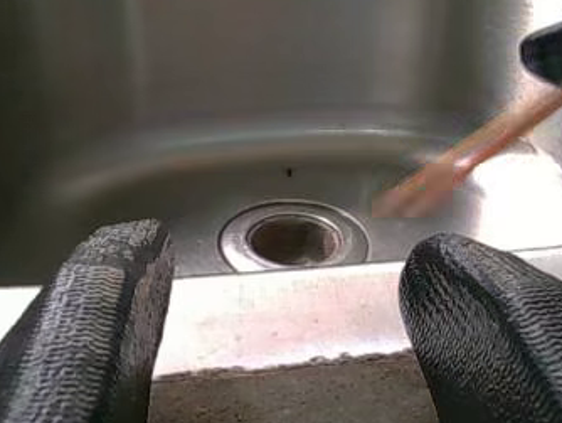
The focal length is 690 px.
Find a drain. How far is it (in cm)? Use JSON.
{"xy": [276, 233], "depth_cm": 49.8}
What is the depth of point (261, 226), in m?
0.503
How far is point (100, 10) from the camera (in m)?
0.490
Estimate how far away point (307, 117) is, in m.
0.576
